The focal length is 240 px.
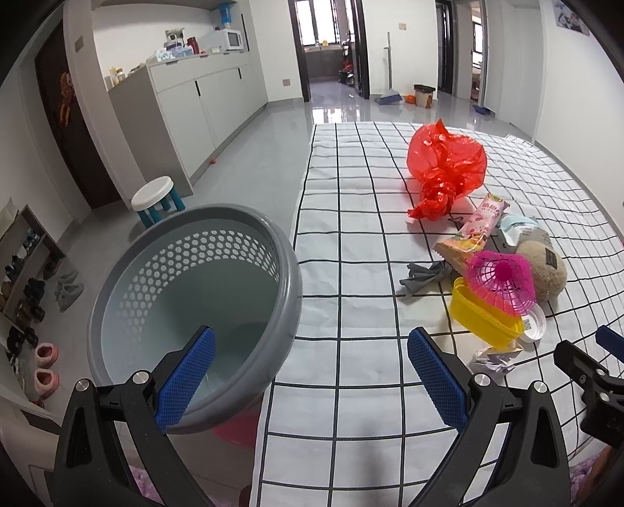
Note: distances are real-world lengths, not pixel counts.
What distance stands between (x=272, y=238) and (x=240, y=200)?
1.026 meters

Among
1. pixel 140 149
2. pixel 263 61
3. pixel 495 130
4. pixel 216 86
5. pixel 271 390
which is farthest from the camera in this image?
pixel 263 61

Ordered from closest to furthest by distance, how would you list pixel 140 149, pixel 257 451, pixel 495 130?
pixel 257 451
pixel 140 149
pixel 495 130

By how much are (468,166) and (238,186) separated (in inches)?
48.47

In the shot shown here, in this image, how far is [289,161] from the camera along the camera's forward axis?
1.392m

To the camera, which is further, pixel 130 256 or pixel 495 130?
pixel 495 130

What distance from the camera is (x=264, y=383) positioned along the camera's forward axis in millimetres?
153

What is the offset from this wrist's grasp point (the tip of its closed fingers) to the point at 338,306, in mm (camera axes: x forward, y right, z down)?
(67, 22, 3)

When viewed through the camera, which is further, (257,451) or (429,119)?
(429,119)

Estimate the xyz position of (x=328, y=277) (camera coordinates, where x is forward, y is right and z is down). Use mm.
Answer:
(218, 14, 15)

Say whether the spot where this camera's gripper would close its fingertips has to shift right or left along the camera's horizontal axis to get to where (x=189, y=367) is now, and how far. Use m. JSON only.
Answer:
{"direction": "left", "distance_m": 0.050}

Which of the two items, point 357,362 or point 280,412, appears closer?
point 280,412

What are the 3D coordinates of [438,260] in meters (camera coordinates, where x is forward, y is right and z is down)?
(0.218, 0.127, -0.001)

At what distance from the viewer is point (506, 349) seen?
0.395 feet

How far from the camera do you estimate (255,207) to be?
3.606 feet

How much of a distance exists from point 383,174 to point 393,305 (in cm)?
21.7

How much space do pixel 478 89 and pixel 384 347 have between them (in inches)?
198.61

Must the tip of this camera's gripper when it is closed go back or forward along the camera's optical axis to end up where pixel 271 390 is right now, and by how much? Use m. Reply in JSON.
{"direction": "forward", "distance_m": 0.025}

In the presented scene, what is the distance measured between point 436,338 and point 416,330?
0.087 m

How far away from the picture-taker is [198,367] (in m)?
0.089

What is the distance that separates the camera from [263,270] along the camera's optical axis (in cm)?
32.0

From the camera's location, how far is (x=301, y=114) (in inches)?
84.68

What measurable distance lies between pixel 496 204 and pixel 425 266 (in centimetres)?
11.6

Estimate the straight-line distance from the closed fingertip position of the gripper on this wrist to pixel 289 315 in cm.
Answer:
5.3

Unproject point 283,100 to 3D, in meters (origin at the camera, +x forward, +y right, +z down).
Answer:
(2.567, -0.374, -2.070)

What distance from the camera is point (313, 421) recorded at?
138mm

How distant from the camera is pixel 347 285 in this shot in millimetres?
210
